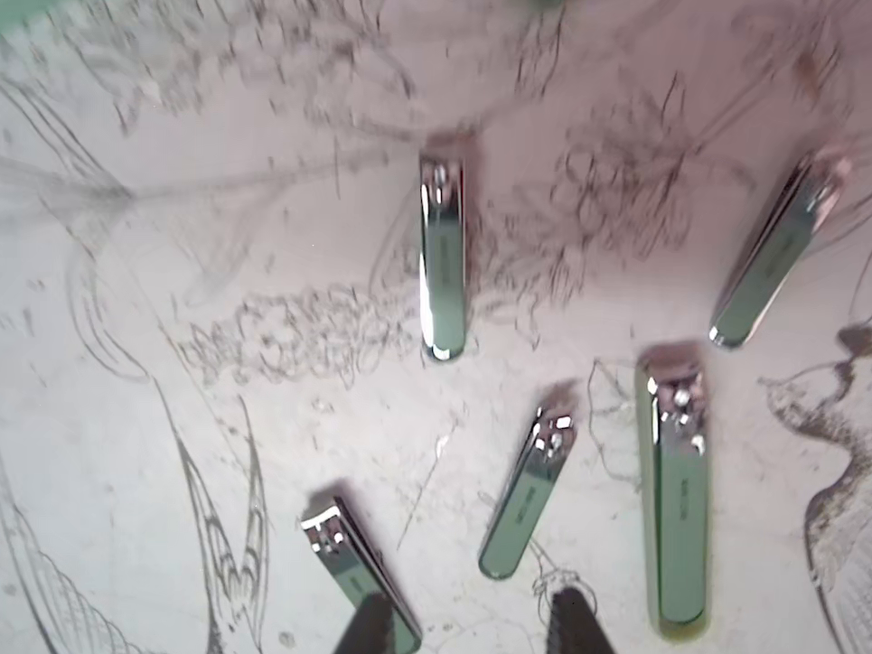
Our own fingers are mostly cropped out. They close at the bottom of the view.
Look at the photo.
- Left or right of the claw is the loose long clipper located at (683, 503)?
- Right.
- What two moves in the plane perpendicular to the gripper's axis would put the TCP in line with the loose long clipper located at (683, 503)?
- 60 millimetres right; 44 millimetres down.
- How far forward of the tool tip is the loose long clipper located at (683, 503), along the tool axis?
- About 69 millimetres.
